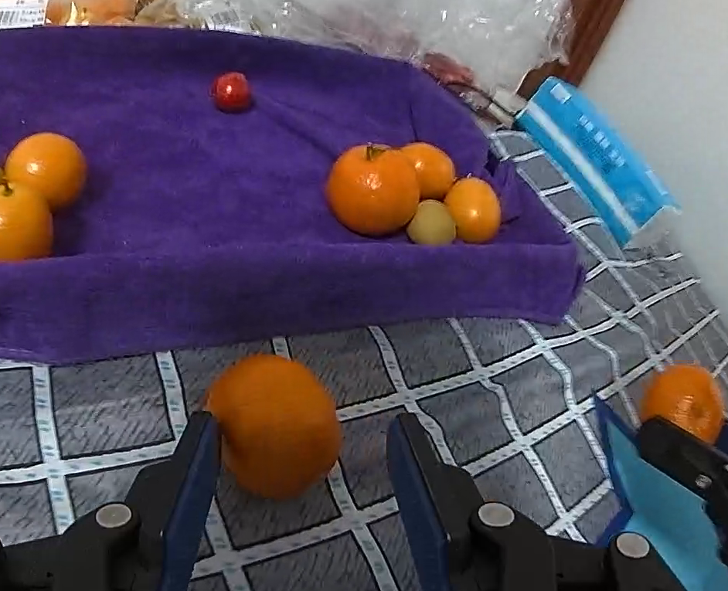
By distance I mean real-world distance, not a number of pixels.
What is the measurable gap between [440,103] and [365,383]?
22.8 centimetres

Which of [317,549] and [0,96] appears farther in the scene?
[0,96]

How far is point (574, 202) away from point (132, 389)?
0.34 meters

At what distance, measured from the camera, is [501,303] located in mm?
223

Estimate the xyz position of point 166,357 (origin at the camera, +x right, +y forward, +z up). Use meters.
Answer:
(-0.065, 0.147, -0.021)

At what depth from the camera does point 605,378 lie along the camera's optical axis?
22.7 cm

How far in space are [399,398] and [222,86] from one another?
19.7 cm

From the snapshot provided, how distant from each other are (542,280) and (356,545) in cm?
15.6

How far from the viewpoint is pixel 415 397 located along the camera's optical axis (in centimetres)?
18.1

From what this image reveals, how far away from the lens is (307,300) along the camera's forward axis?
16.5cm

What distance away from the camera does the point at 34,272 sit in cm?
10.9

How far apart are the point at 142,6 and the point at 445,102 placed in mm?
239

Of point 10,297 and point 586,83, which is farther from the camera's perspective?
point 586,83

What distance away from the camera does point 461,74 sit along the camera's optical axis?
408 mm

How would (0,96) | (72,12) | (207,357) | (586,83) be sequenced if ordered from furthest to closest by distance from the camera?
(586,83) → (72,12) → (0,96) → (207,357)

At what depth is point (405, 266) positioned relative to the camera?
0.580 feet

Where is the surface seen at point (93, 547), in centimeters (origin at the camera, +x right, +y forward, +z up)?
(-4.2, 5.9, -4.1)

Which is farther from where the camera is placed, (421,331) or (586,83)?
(586,83)

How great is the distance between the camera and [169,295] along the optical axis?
0.13 metres

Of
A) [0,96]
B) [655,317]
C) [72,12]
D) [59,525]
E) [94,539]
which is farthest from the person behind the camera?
[655,317]

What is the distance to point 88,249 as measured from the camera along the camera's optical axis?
157 mm

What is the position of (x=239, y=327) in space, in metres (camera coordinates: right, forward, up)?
(-0.042, 0.156, -0.011)

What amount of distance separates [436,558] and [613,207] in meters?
0.36
